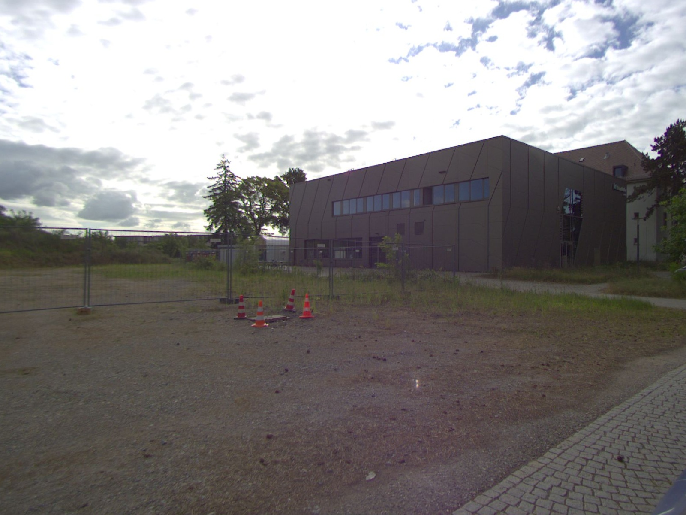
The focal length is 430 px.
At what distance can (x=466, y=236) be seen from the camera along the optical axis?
33.4 m

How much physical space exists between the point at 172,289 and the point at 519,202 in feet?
86.2

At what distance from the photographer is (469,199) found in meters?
33.2

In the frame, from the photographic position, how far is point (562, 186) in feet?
122

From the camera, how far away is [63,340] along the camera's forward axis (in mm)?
7394

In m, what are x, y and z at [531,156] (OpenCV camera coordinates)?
(15.01, -7.75, 33.23)

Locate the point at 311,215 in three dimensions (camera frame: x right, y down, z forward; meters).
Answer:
(-3.57, -4.79, 50.13)

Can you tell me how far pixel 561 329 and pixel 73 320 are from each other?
401 inches

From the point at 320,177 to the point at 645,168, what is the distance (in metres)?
45.7

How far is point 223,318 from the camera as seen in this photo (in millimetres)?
9503

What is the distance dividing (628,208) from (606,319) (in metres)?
59.5

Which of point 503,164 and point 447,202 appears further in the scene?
point 447,202

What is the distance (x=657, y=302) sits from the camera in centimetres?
1360

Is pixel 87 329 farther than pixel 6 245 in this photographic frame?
No

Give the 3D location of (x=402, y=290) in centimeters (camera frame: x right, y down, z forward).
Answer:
(233, 121, 1635)

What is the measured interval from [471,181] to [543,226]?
690 cm

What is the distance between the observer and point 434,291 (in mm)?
15544

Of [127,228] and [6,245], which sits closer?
[127,228]

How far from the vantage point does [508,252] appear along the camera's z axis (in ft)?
103

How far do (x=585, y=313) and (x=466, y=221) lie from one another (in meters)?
23.2

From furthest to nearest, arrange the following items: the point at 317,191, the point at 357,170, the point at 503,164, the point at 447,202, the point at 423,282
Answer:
the point at 317,191 → the point at 357,170 → the point at 447,202 → the point at 503,164 → the point at 423,282

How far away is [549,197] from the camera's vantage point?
35.5m

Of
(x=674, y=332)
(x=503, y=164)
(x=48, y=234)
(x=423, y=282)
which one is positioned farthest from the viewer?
(x=48, y=234)
